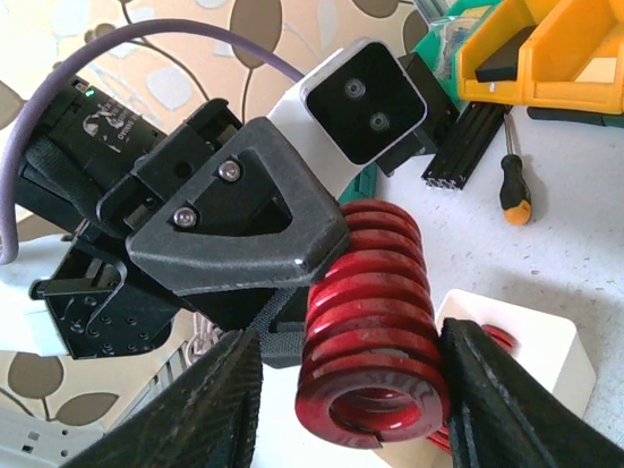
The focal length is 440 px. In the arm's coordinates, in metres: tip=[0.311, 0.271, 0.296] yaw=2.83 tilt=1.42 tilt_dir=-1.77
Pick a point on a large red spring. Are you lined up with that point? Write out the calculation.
Large red spring: pixel (372, 304)
Going straight down, the gripper lands at: (341, 346)
Gap right in the picture ≈ 0.012 m
Gap up in the picture ≈ 0.001 m
Picture right, in the arm's axes = (cos(yaw), sin(yaw)) = (cos(2.83), sin(2.83)) = (-0.952, 0.307)
Picture up, in the arm's axes = (-sin(yaw), cos(yaw)) = (-0.307, -0.952)
Move = gap right × picture right + gap up × picture up = 0.012 × (-0.952, 0.307) + 0.001 × (-0.307, -0.952) = (-0.012, 0.003) m
New position = tip + move = (0.311, 0.271) + (-0.012, 0.003) = (0.299, 0.274) m
Distance to move = √((-0.012)² + 0.003²) = 0.012 m
Lined up (within 0.02 m)? 0.012 < 0.02, so yes
